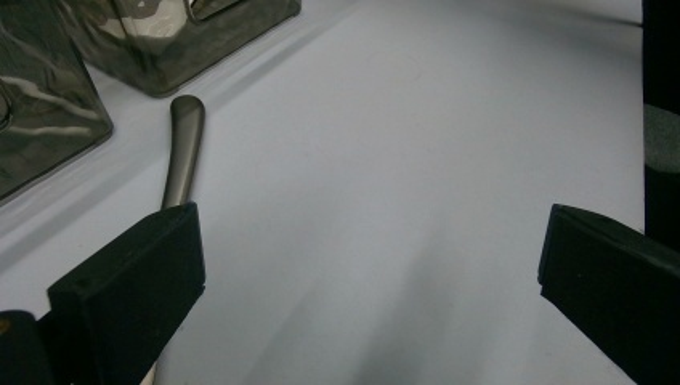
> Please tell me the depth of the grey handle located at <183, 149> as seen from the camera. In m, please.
It's roughly 0.176 m from the lens.
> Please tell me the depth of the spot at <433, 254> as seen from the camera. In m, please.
It's roughly 0.160 m from the lens.
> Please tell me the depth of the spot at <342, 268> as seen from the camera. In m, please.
It's roughly 0.151 m from the lens.
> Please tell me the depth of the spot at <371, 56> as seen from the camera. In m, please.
It's roughly 0.256 m from the lens.
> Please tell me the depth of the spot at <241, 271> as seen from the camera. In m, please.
It's roughly 0.145 m from the lens.
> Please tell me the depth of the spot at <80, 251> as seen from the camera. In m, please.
It's roughly 0.143 m from the lens.
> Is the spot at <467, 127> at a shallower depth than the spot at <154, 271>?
No.
